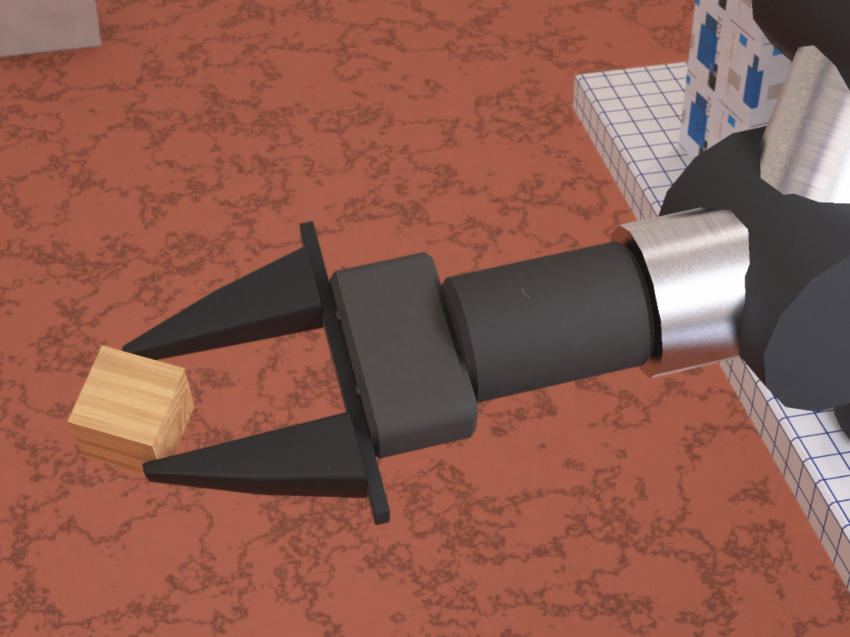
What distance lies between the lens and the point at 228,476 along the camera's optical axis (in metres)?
0.572

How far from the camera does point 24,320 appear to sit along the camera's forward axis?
7.271 feet

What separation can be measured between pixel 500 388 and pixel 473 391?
1.1 centimetres

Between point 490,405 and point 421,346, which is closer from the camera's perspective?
point 421,346

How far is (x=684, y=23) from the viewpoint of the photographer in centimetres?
291.2

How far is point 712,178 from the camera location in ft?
2.043

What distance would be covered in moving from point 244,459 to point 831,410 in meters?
0.366

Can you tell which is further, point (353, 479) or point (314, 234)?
point (314, 234)

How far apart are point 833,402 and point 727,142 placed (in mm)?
117

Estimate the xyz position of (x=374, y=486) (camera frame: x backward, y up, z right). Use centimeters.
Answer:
(-57.3, -6.4, -1.9)

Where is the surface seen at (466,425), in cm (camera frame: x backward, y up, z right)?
(-58.7, -4.1, 1.6)

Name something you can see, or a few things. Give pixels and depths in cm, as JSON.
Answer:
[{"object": "block", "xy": [131, 410], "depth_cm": 57.4}]

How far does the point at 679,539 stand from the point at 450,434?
4.402 feet

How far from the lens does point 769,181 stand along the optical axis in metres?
0.607

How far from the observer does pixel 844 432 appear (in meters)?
0.784

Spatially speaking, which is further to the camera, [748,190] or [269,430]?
[269,430]

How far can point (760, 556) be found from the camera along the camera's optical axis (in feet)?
6.083

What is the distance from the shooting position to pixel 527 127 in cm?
262.3
